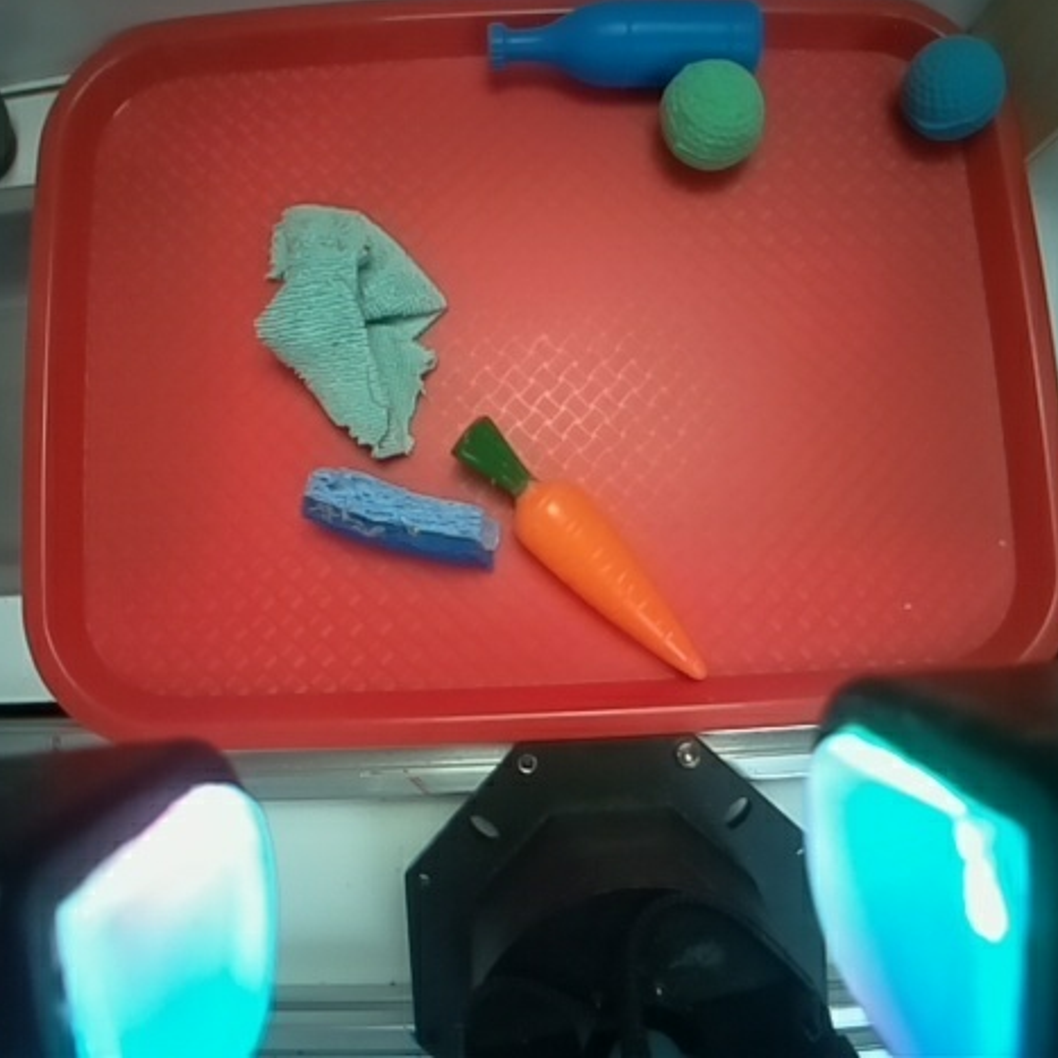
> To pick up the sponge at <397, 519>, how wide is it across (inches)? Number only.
0.9
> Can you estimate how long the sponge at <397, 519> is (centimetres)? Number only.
7.3
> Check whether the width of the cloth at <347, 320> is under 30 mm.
no
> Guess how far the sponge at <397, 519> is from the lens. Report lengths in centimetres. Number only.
27.1
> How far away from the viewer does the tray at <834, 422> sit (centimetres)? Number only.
29.2
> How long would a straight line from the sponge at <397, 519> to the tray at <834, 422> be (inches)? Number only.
6.8
